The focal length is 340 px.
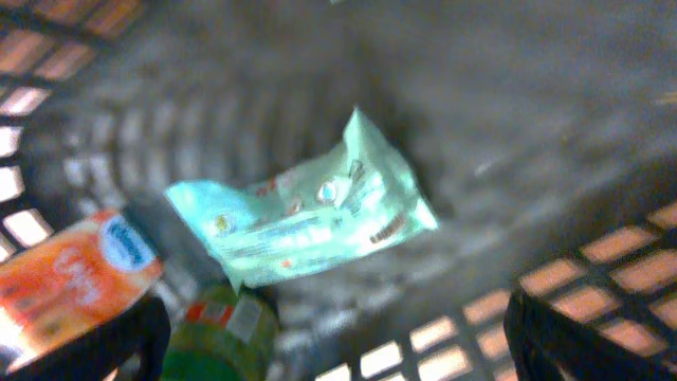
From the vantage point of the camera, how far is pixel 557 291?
0.564ft

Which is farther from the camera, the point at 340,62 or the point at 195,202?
the point at 195,202

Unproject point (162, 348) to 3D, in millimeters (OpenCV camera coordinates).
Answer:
(-48, 43, 93)

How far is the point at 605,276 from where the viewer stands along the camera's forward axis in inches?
6.43

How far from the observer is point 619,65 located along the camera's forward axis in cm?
16.8

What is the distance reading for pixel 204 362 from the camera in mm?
161

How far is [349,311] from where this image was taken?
0.737ft

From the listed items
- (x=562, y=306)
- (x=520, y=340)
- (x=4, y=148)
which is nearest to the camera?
(x=520, y=340)

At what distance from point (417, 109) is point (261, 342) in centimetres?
15.5

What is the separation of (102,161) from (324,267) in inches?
5.84

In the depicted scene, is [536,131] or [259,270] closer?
[536,131]

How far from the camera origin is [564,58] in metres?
0.169

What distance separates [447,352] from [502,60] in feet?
0.504

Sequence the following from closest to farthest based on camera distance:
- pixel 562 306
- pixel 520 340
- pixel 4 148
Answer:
pixel 520 340, pixel 562 306, pixel 4 148

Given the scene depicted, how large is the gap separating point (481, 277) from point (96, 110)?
244 mm

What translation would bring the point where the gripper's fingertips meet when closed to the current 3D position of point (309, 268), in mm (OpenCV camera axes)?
(-18, 12, 110)

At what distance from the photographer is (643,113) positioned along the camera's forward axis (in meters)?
0.174

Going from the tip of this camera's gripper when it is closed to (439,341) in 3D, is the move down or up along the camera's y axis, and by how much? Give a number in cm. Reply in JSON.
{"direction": "down", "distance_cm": 5.0}

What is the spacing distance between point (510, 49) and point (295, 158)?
12.4 cm

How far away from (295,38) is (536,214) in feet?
0.536

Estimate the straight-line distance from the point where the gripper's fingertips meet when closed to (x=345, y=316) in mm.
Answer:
140

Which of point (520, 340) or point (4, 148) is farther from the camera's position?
point (4, 148)

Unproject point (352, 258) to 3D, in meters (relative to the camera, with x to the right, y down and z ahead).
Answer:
(0.008, 0.042, 0.213)

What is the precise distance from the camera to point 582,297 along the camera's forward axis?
6.39 inches

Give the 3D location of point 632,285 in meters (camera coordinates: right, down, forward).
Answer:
(0.132, 0.042, 0.153)

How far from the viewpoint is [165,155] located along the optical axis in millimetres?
201

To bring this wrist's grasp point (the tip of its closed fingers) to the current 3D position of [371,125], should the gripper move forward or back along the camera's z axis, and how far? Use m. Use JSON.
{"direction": "forward", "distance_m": 0.088}
